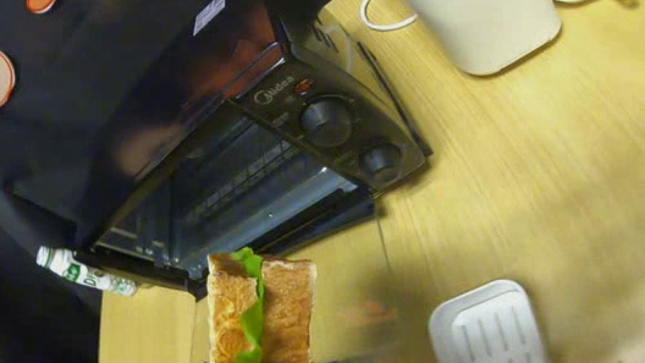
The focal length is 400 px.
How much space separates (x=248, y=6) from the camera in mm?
291

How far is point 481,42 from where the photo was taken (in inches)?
11.43

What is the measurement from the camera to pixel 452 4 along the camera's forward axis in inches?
10.16

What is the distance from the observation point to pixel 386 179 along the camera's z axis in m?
0.30

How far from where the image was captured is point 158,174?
0.897 feet

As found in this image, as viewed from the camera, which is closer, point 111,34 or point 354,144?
point 354,144

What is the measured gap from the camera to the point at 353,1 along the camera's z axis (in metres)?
0.55

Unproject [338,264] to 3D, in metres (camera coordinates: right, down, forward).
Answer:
(0.017, 0.088, 0.365)

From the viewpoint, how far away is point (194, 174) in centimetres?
49.1

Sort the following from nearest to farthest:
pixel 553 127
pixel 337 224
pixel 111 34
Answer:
pixel 553 127, pixel 337 224, pixel 111 34

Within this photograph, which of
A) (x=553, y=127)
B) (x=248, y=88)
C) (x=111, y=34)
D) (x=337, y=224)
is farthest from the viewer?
(x=111, y=34)

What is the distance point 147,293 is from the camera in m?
0.57

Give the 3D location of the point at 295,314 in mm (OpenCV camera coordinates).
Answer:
(-8, 50, 124)

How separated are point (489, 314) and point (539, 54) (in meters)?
0.26

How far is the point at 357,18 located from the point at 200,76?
328 mm

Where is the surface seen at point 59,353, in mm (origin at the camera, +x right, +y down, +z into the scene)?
(-645, 500, 757)

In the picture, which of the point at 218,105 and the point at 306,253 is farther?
the point at 306,253

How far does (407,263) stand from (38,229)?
1016 millimetres

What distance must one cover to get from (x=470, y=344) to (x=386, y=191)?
0.573ft

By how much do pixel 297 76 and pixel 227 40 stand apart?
0.301 ft

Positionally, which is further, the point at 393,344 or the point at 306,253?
the point at 306,253

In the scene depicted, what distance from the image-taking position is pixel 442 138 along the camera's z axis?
0.35 metres

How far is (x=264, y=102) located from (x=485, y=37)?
19.2 centimetres
